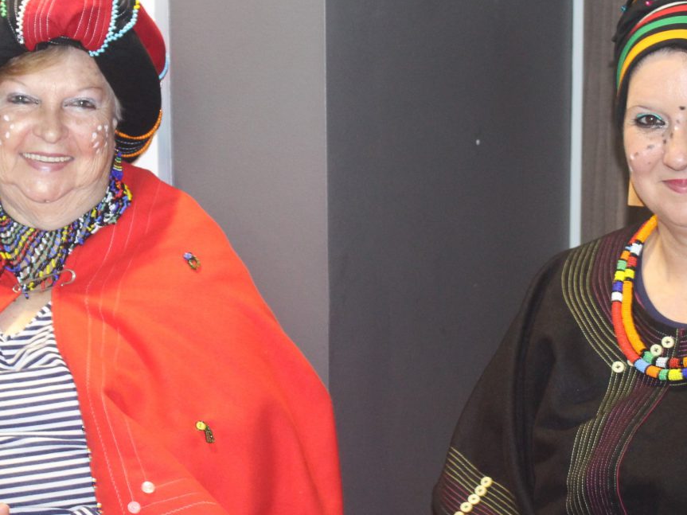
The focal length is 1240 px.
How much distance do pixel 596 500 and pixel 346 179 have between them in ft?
2.14

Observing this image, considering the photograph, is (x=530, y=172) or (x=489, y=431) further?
(x=530, y=172)

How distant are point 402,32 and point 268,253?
0.45m

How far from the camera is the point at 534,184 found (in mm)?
2676

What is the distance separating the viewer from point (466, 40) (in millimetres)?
2376

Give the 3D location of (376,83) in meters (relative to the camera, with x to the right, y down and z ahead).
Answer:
(0.06, -0.29, 2.10)

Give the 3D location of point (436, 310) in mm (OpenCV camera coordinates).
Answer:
(178, 102, 2369)

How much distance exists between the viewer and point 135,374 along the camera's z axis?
6.45ft

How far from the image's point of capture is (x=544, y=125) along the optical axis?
270 centimetres

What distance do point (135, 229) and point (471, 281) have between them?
28.3 inches

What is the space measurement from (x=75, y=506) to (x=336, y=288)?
0.55 meters

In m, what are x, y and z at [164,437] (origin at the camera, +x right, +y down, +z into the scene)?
(-0.28, 0.28, 1.92)

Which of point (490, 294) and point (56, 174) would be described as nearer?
point (56, 174)

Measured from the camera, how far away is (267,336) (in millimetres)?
2062

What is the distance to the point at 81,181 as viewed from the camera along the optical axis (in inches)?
82.4

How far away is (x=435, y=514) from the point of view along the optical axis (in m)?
2.46

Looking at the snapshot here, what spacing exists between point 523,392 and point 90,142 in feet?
2.72

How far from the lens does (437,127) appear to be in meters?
2.31

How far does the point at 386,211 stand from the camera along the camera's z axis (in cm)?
217

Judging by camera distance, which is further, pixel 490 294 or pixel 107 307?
pixel 490 294

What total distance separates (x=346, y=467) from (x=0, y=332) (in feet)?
2.10
